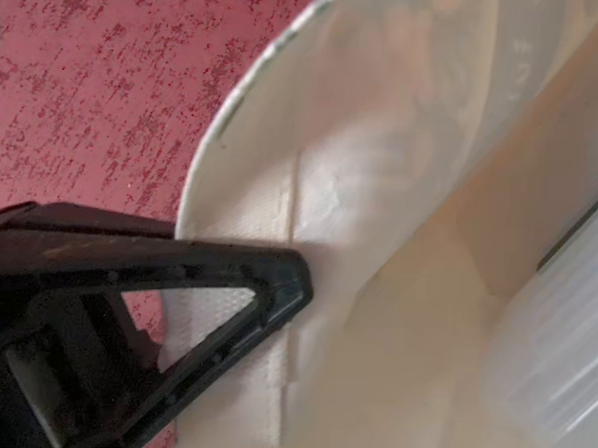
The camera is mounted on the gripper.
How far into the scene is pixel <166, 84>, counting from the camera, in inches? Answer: 30.1 inches
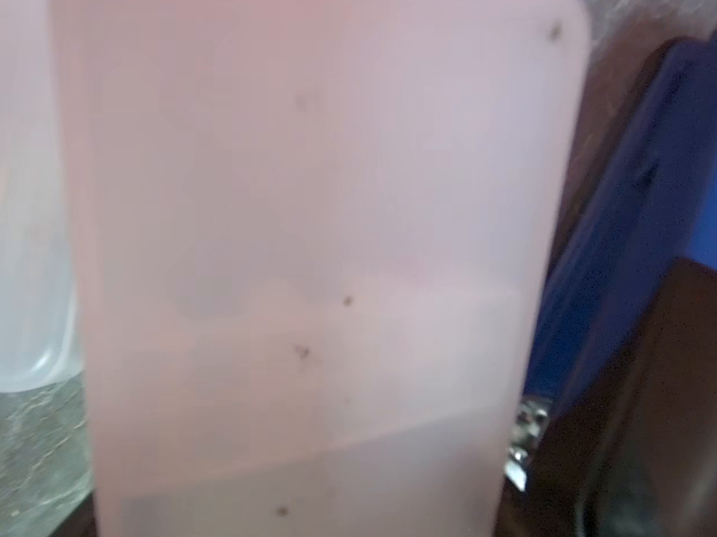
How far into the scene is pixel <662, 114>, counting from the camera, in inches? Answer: 5.3 inches
